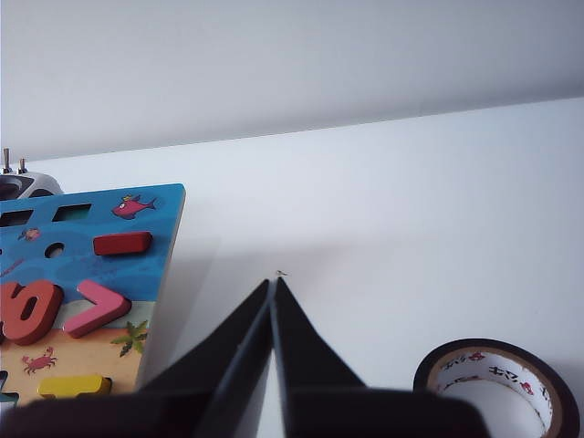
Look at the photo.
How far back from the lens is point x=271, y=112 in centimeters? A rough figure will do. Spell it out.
fifty-three centimetres
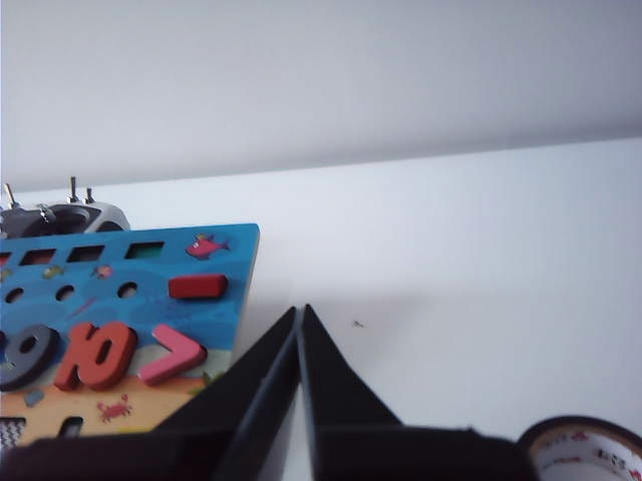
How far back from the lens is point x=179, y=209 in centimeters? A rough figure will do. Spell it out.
forty-nine centimetres
